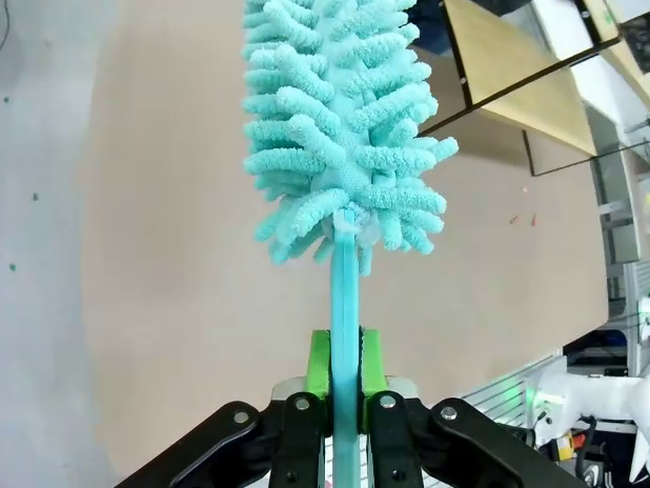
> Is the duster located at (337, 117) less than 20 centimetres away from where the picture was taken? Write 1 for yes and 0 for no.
1
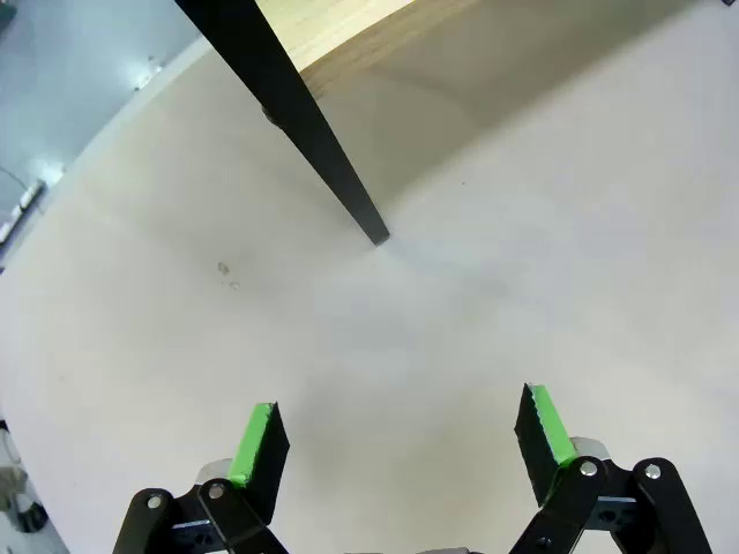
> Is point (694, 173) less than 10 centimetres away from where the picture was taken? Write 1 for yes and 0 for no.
0
